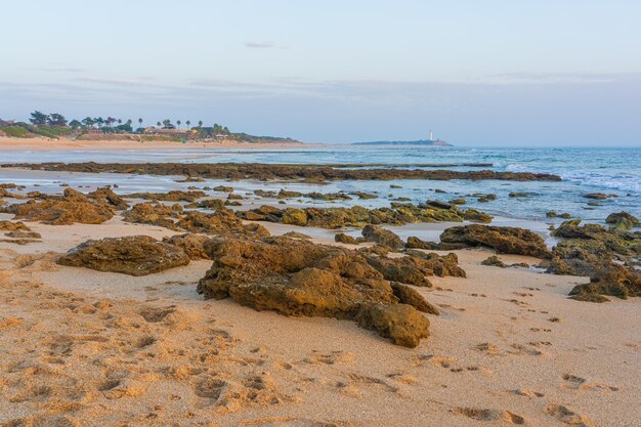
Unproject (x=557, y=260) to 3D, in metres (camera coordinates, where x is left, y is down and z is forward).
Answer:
(-3.89, 0.77, 10.13)

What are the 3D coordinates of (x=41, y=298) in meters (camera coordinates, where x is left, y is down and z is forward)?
(2.70, 0.82, 5.98)

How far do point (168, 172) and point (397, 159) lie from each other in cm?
4664

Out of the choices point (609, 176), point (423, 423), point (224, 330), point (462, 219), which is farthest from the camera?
point (609, 176)

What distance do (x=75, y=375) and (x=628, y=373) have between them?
4.12 metres

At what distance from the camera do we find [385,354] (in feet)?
16.3

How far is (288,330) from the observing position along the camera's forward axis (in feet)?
17.6

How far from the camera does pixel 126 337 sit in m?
4.86

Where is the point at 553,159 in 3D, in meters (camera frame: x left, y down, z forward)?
(-29.53, -6.88, 78.38)

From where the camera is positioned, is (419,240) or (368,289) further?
(419,240)

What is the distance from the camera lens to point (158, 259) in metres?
7.43

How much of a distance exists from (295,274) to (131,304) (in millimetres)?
1599

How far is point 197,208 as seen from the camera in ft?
58.7

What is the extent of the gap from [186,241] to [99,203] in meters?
8.33

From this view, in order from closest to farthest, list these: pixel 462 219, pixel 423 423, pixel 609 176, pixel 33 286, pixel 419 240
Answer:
pixel 423 423 → pixel 33 286 → pixel 419 240 → pixel 462 219 → pixel 609 176

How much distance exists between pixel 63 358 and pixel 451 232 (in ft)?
30.1

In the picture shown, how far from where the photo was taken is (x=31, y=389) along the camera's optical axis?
3.76 metres

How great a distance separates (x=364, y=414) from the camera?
3799 mm

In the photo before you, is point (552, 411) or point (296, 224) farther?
point (296, 224)

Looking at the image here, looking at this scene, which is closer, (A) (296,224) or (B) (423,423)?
(B) (423,423)

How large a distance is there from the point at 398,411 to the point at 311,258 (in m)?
2.83

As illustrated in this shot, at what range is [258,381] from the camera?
416cm

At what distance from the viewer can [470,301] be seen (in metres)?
6.96
